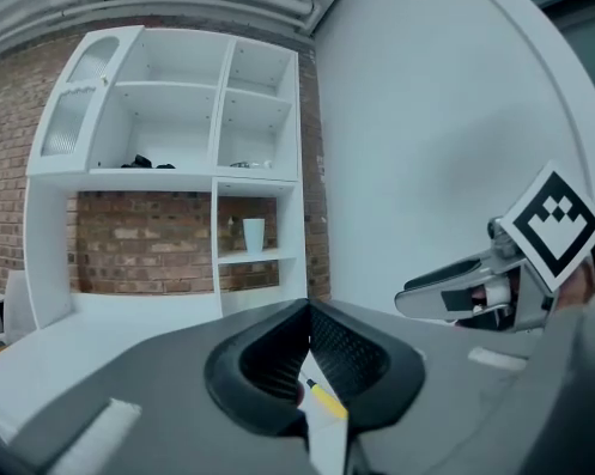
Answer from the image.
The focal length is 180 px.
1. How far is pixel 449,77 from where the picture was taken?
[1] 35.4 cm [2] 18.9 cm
[1] 35.4 cm
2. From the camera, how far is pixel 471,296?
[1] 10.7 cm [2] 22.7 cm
[1] 10.7 cm
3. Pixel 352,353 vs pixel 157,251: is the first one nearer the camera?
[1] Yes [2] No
[1] Yes
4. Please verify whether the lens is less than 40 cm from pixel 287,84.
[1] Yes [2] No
[2] No
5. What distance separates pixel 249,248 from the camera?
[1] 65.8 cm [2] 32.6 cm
[1] 65.8 cm
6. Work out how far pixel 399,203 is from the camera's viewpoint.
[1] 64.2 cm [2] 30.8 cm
[1] 64.2 cm
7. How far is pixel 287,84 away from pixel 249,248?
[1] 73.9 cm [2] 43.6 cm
[1] 73.9 cm
